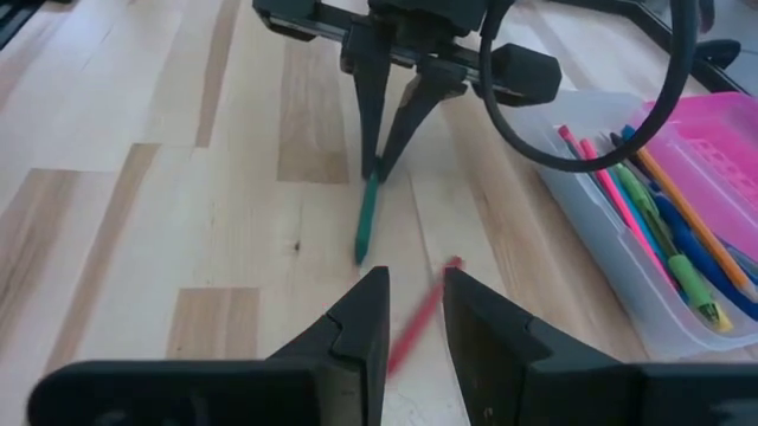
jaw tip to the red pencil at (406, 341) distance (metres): 0.097
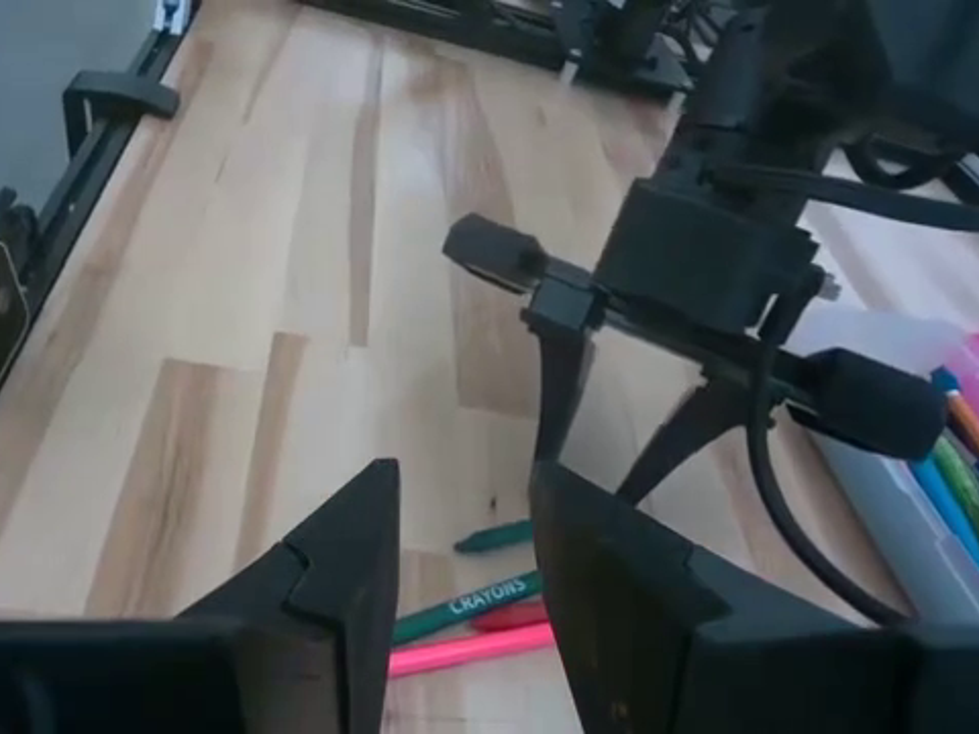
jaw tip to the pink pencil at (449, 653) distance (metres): 0.140
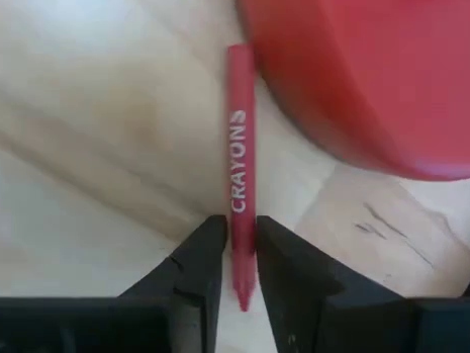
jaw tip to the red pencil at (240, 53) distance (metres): 0.055
